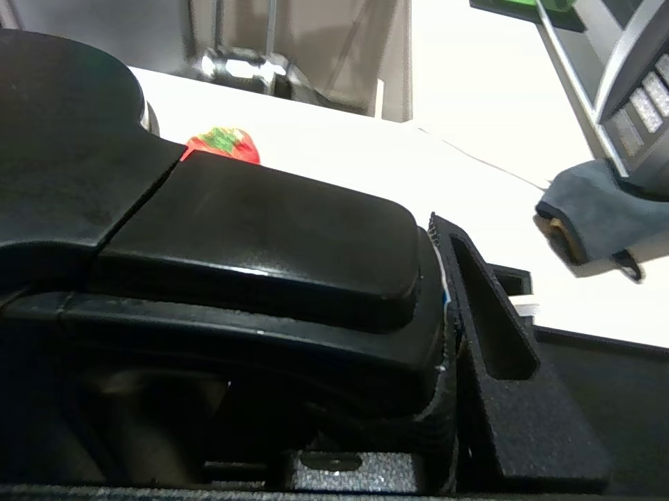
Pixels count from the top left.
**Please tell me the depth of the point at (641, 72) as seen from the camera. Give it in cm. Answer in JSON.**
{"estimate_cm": 48.3}

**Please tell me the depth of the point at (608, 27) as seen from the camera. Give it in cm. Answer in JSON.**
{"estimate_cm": 56.9}

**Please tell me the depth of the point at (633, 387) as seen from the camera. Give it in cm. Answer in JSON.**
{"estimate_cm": 36.1}

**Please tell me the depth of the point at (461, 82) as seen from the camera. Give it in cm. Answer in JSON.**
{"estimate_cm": 63.9}

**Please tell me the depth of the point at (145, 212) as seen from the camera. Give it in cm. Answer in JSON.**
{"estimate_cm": 6.8}

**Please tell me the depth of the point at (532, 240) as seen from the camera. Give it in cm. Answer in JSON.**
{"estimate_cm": 46.2}

